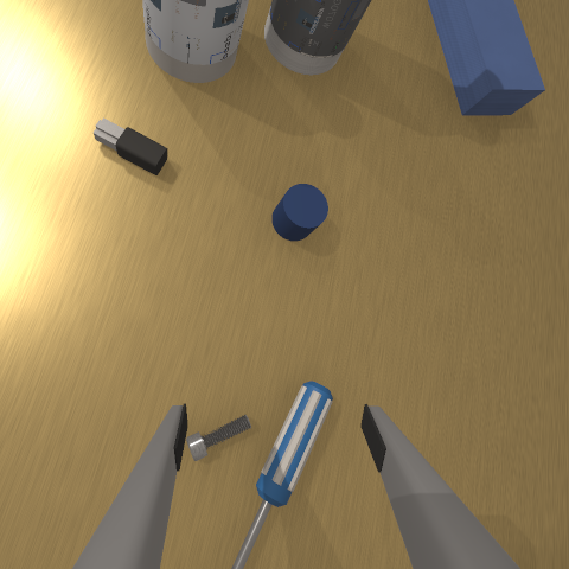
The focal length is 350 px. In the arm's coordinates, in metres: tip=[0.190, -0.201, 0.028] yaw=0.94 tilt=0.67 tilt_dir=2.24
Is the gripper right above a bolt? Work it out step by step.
Bolt: pixel (215, 436)
Going straight down, the gripper lands at: (233, 393)
Offset right in the picture ≈ -0.011 m
Offset up in the picture ≈ -0.020 m
Picture right, in the arm's axes = (cos(yaw), sin(yaw)) = (cos(0.94), sin(0.94)) = (0.590, 0.808)
Picture up, in the arm's axes = (-sin(yaw), cos(yaw)) = (-0.808, 0.590)
Move = offset right · picture right + offset up · picture up = -0.011 · (0.590, 0.808) + (-0.020) · (-0.808, 0.590) = (0.010, -0.021) m
New position = tip + move = (0.190, -0.201) + (0.010, -0.021) = (0.200, -0.222) m
Distance to move = √(0.010² + (-0.021)²) = 0.023 m
Lined up (within 0.02 m)? 0.023 ≥ 0.02, so no
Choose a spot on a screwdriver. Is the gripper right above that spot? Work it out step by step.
Screwdriver: pixel (288, 456)
Going straight down, the gripper lands at: (233, 393)
Offset right in the picture ≈ 0.025 m
Offset up in the picture ≈ -0.030 m
Picture right, in the arm's axes = (cos(yaw), sin(yaw)) = (cos(0.94), sin(0.94)) = (0.590, 0.808)
Picture up, in the arm's axes = (-sin(yaw), cos(yaw)) = (-0.808, 0.590)
Move = offset right · picture right + offset up · picture up = 0.025 · (0.590, 0.808) + (-0.030) · (-0.808, 0.590) = (0.039, 0.003) m
New position = tip + move = (0.190, -0.201) + (0.039, 0.003) = (0.229, -0.198) m
Distance to move = √(0.039² + 0.003²) = 0.039 m
Lined up (within 0.02 m)? 0.039 ≥ 0.02, so no
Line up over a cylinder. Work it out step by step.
Cylinder: pixel (299, 212)
Going straight down, the gripper lands at: (233, 393)
Offset right in the picture ≈ 0.033 m
Offset up in the picture ≈ 0.101 m
Picture right, in the arm's axes = (cos(yaw), sin(yaw)) = (cos(0.94), sin(0.94)) = (0.590, 0.808)
Picture up, in the arm's axes = (-sin(yaw), cos(yaw)) = (-0.808, 0.590)
Move = offset right · picture right + offset up · picture up = 0.033 · (0.590, 0.808) + 0.101 · (-0.808, 0.590) = (-0.062, 0.086) m
New position = tip + move = (0.190, -0.201) + (-0.062, 0.086) = (0.128, -0.115) m
Distance to move = √((-0.062)² + 0.086²) = 0.106 m
Already lined up (within 0.02 m)? 0.106 ≥ 0.02, so no
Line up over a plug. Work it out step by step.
Plug: pixel (132, 146)
Going straight down, the gripper lands at: (233, 393)
Offset right in the picture ≈ -0.062 m
Offset up in the picture ≈ 0.138 m
Picture right, in the arm's axes = (cos(yaw), sin(yaw)) = (cos(0.94), sin(0.94)) = (0.590, 0.808)
Picture up, in the arm's axes = (-sin(yaw), cos(yaw)) = (-0.808, 0.590)
Move = offset right · picture right + offset up · picture up = -0.062 · (0.590, 0.808) + 0.138 · (-0.808, 0.590) = (-0.148, 0.031) m
New position = tip + move = (0.190, -0.201) + (-0.148, 0.031) = (0.042, -0.170) m
Distance to move = √((-0.148)² + 0.031²) = 0.151 m
Already lined up (within 0.02 m)? 0.151 ≥ 0.02, so no
